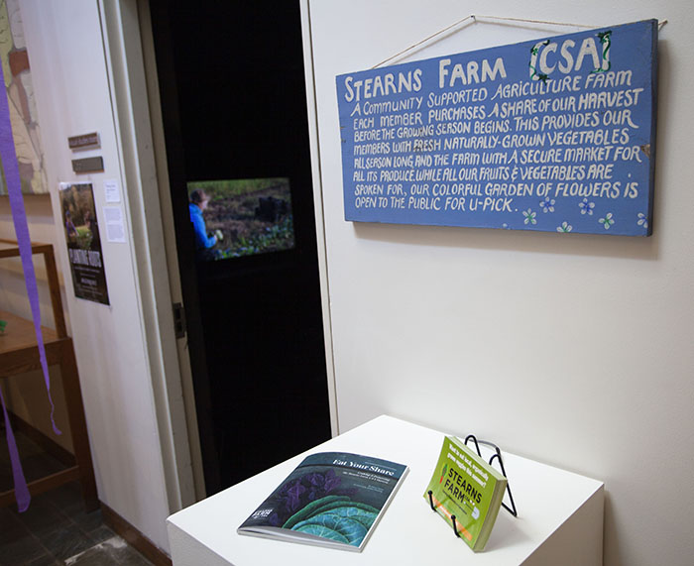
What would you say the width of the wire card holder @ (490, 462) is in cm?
10.4cm

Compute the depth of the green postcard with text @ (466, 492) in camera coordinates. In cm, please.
111.8cm

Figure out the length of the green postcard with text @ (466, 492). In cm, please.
14.5cm

